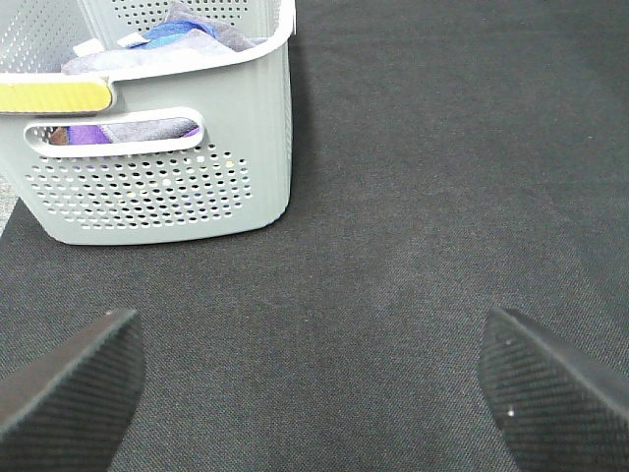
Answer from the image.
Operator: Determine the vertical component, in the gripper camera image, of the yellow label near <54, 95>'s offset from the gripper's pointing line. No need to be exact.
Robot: You need 35 mm up.
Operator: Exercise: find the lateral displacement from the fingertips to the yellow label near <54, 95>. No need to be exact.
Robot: I'd say 151 mm left.
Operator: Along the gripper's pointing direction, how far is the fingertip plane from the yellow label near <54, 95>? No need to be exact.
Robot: 199 mm ahead.
